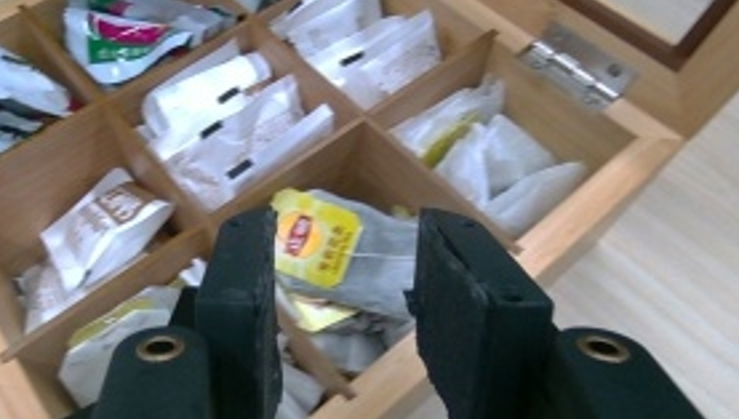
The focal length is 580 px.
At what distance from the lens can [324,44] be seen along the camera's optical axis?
0.845 feet

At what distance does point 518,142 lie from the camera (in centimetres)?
23.9

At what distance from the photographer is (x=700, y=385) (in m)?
0.250

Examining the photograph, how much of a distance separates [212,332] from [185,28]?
0.193m

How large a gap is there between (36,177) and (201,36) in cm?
8.5

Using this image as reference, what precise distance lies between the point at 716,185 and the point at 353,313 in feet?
0.688

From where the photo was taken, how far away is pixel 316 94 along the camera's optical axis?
0.225 m

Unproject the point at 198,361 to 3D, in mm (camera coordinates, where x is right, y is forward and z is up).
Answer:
(-20, 65, -18)

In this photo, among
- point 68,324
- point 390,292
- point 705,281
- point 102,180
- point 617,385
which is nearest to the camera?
point 617,385

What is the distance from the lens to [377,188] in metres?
0.224

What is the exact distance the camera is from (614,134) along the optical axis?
0.732ft

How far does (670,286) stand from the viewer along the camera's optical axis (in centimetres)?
27.3

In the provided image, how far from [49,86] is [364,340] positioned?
16.0 cm

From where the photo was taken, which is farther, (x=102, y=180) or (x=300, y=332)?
(x=102, y=180)

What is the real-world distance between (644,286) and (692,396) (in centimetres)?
4.8

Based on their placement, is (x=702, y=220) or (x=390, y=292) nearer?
(x=390, y=292)

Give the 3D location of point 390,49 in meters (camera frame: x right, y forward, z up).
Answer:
(0.008, 0.245, 0.067)

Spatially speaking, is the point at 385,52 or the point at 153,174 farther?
the point at 385,52

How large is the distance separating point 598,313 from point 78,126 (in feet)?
0.743

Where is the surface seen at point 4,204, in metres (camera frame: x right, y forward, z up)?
(-0.138, 0.203, 0.002)

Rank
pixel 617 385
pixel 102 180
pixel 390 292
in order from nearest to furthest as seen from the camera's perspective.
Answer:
pixel 617 385
pixel 390 292
pixel 102 180

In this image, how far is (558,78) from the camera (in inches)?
9.13

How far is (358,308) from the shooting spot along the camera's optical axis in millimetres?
195
